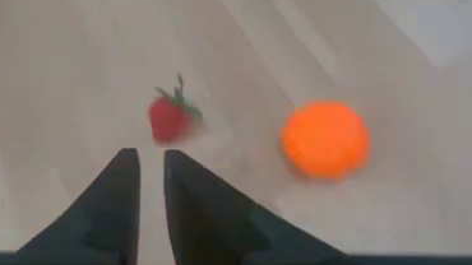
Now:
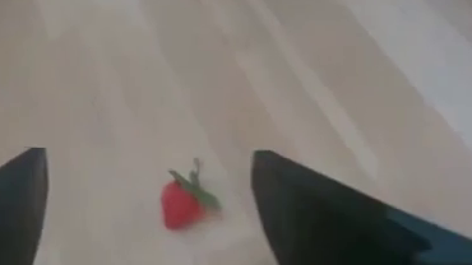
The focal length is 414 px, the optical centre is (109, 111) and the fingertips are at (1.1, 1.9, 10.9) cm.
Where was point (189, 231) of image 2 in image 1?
[176, 142]
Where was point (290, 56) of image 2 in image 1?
out of view
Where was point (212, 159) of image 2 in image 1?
[196, 81]
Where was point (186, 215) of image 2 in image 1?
[173, 126]
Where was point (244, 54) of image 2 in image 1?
out of view
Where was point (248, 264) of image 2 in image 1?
[230, 165]
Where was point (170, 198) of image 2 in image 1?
[157, 112]
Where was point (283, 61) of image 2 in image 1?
out of view
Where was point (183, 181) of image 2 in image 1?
[168, 97]
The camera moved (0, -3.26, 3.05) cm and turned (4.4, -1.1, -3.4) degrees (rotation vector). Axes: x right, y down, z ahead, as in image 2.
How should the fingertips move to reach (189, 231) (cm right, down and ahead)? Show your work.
Same point in image 1: (176, 142)
Lens distortion: small
Without the rotation = (176, 142) rotated by (-4.4, 1.1, 3.4) degrees = (182, 179)
Parallax in y = 179 − 231 = -52 px
Pixels from centre = 179 − 111 = 68 px
Depth = (focal length × move down − pixels from centre × move ahead) ÷ parallax = (414 × (-3.26) − 68 × 3.05) ÷ (-52) = (-1349.64 − 207.4) ÷ (-52) = -1557.04 ÷ (-52) = 29.9 cm
Right of the camera = (x − centre x) × depth ÷ focal length = (189 − 109) × 29.9 ÷ 414 = 5.8 cm
Down from the camera = (y − centre y) × depth ÷ focal length = (231 − 111) × 29.9 ÷ 414 = 8.7 cm
From the fingertips = (right, down, depth) − fingertips = (5.8, 8.7, 29.9) − (1.1, 1.9, 10.9) = (4.7, 6.8, 19.0) cm
If I closed now, would that point be between the fingertips? no
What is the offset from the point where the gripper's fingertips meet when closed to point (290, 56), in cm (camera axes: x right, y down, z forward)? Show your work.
Same point in image 1: out of view, so can't triangulate
Estimated depth ≈ 32.6 cm
Right of the camera = (x − centre x) × depth ÷ focal length = (290 − 109) × 32.6 ÷ 414 = 14.3 cm
Down from the camera = (y − centre y) × depth ÷ focal length = (56 − 111) × 32.6 ÷ 414 = -4.3 cm
From the fingertips = (right, down, depth) − fingertips = (14.3, -4.3, 32.6) − (1.1, 1.9, 10.9) = (13.2, -6.2, 21.7) cm
If I closed now, would that point be between the fingertips? no
